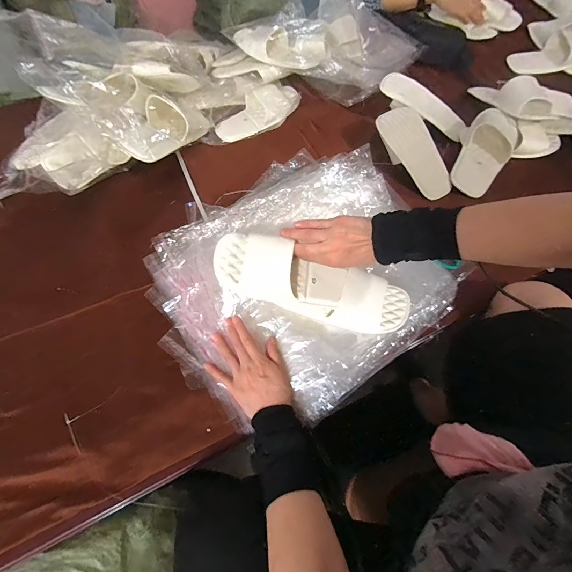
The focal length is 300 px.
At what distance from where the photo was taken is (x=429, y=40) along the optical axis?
2.851ft

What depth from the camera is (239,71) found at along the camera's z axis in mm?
744

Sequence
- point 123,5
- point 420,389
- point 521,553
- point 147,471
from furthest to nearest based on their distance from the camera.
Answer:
1. point 123,5
2. point 420,389
3. point 147,471
4. point 521,553

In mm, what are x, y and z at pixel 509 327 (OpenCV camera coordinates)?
(383, 71, 519)

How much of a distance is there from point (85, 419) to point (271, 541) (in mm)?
327

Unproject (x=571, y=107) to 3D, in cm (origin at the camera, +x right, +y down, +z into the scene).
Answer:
(68.5, -43.0, 72.9)

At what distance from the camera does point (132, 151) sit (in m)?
0.584

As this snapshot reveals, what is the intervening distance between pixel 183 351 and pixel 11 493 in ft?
0.912

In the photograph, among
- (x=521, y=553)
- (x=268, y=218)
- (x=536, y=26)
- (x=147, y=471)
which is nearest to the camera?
(x=521, y=553)

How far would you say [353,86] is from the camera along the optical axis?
2.652 ft

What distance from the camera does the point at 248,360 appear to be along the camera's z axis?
471 mm

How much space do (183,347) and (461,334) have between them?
510 millimetres

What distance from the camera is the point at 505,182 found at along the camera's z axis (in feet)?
2.281

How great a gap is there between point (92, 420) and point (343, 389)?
15.19 inches

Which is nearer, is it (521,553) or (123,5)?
(521,553)

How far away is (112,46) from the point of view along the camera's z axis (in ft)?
2.063

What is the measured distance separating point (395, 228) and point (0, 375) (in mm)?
663

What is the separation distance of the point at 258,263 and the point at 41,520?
45.3 cm

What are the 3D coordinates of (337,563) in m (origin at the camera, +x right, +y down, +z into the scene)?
(0.051, 0.274, 0.300)

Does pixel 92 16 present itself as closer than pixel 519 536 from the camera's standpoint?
No

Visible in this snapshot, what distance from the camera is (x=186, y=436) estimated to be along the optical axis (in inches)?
18.00

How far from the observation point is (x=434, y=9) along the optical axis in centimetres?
92.6

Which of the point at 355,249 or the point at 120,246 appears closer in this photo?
the point at 355,249
